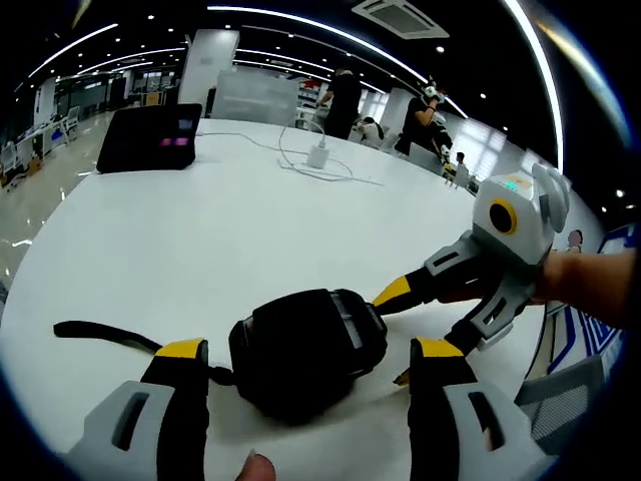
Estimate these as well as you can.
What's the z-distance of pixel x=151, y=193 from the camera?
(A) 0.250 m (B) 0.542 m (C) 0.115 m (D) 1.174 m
(A)
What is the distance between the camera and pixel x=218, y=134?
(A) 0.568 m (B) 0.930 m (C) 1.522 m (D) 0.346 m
(A)
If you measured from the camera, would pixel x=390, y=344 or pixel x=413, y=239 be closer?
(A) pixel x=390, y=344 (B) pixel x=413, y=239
(A)
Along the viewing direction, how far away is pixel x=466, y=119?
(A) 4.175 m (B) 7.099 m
(A)
